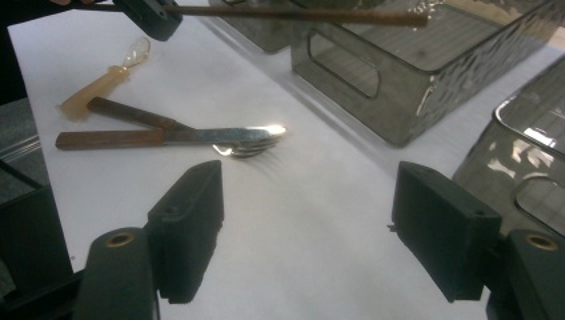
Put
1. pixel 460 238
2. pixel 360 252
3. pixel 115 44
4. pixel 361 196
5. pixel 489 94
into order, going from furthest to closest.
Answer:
1. pixel 115 44
2. pixel 489 94
3. pixel 361 196
4. pixel 360 252
5. pixel 460 238

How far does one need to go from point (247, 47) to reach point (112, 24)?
0.669ft

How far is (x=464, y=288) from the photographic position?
0.07 metres

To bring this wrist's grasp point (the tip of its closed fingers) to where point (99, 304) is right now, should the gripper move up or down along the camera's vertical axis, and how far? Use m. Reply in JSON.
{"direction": "down", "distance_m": 0.018}

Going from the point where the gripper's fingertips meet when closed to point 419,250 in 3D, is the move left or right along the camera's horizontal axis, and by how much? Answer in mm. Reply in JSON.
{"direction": "right", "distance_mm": 33}

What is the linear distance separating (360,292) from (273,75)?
22.7 cm

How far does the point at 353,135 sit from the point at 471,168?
9.5 centimetres

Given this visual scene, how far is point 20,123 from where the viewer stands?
1.20 metres

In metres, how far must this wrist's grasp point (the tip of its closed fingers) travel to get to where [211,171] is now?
0.04

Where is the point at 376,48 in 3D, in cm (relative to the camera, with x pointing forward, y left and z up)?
(20.2, -6.6, 7.8)

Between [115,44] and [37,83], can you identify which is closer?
[37,83]

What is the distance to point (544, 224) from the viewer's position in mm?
163

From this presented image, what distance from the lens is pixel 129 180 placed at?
0.24 metres

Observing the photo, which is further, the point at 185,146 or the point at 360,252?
the point at 185,146

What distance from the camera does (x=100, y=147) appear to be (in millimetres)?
255

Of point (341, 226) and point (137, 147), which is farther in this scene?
point (137, 147)

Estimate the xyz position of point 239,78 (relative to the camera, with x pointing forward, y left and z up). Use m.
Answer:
(0.312, 0.046, 0.088)

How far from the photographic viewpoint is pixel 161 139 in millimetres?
251

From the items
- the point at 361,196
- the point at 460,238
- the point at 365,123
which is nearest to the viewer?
the point at 460,238

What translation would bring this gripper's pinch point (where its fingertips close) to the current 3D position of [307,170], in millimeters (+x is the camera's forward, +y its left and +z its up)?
(122, -11, -1)

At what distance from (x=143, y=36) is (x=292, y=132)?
0.26 meters

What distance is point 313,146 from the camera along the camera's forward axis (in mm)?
249

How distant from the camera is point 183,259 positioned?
68 mm

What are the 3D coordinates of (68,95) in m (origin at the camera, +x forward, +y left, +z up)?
(0.308, 0.229, 0.069)

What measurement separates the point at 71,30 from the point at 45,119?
0.591 feet

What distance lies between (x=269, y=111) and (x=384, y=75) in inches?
4.39

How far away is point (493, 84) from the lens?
0.28 m
